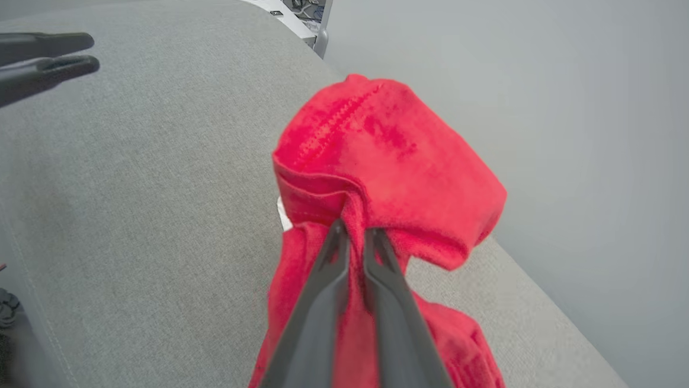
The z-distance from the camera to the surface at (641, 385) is 49.7 cm.
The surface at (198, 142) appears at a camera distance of 36.5 cm.
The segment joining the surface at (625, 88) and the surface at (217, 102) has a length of 57.3 cm.
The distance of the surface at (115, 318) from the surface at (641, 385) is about 84.0 cm.
